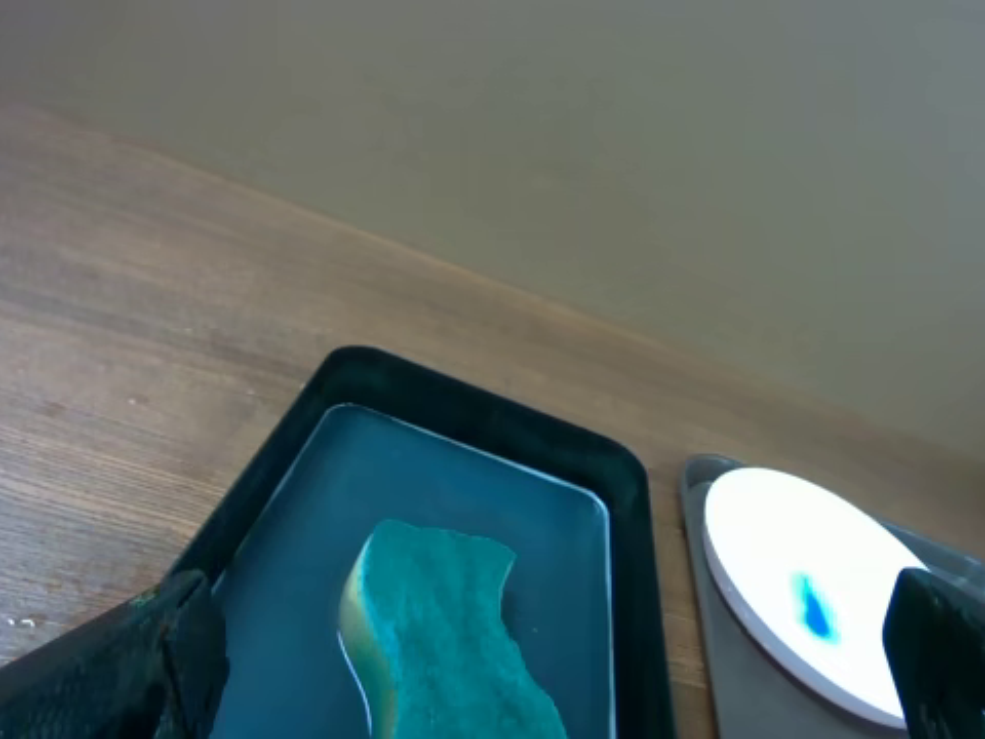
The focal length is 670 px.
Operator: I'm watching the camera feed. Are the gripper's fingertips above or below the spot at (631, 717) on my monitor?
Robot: Above.
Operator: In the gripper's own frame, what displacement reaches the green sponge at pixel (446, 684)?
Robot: 38 millimeters to the left; 134 millimeters down; 94 millimeters forward.
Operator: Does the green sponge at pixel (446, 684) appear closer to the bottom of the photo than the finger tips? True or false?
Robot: True.
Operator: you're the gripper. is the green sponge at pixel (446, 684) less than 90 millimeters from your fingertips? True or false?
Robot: False.
